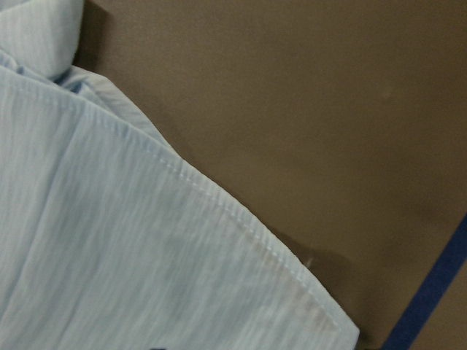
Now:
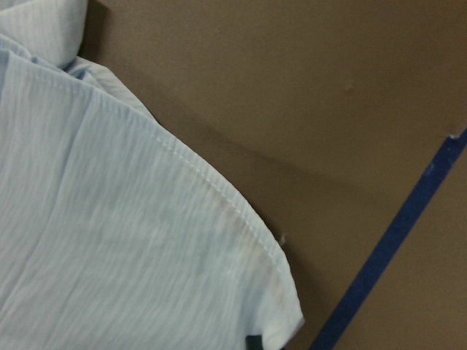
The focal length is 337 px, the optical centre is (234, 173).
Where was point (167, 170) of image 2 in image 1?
[174, 194]
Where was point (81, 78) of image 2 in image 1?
[76, 91]
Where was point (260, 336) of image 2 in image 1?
out of view
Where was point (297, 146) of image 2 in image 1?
[330, 164]
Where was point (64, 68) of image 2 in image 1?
[57, 79]
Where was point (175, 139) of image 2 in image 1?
[181, 161]
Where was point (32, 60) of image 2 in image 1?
[18, 70]
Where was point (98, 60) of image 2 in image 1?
[96, 69]
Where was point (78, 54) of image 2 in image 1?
[73, 63]
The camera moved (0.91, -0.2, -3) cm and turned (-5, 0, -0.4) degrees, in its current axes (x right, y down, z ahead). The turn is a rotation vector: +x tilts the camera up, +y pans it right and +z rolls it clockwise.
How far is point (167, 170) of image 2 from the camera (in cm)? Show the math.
In image 1: (174, 194)
Lens distortion: small
Corrected for the turn = (174, 194) rotated by (5, 0, 0.4) degrees = (174, 164)
Shift in x = 174 − 167 = 7 px, too small to triangulate
Depth by eye ≈ 18.3 cm
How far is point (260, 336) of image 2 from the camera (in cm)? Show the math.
In image 1: out of view, so can't triangulate
Depth by eye ≈ 15.8 cm
